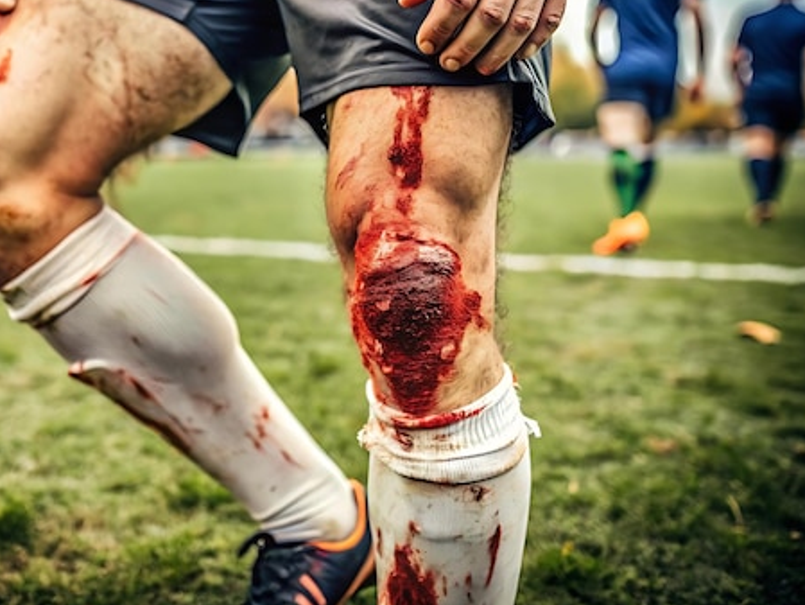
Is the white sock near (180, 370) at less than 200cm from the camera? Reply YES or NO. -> YES
